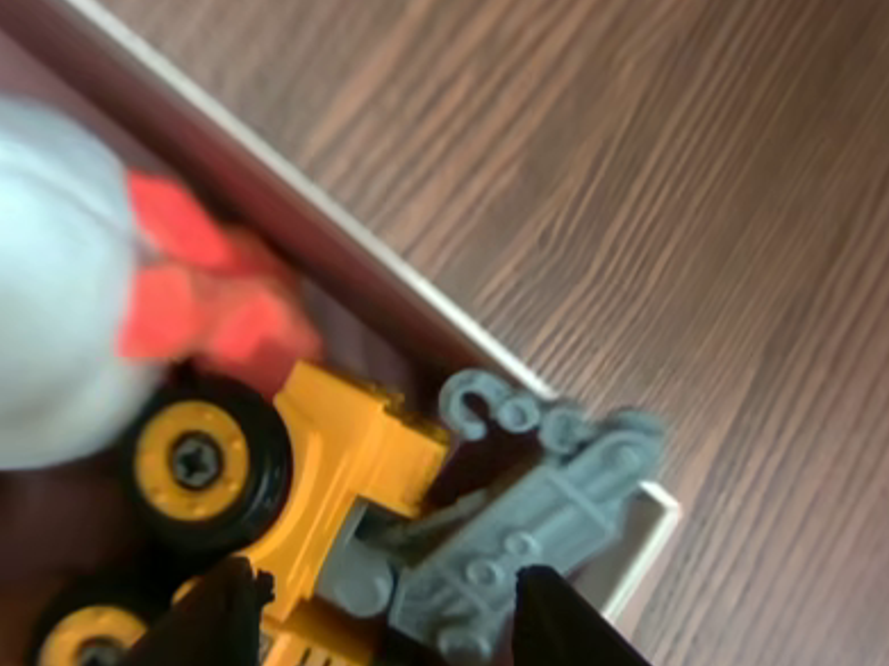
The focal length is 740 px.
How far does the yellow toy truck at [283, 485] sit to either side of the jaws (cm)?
2.0 cm left.
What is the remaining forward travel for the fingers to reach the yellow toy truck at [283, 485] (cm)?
4.3 cm.
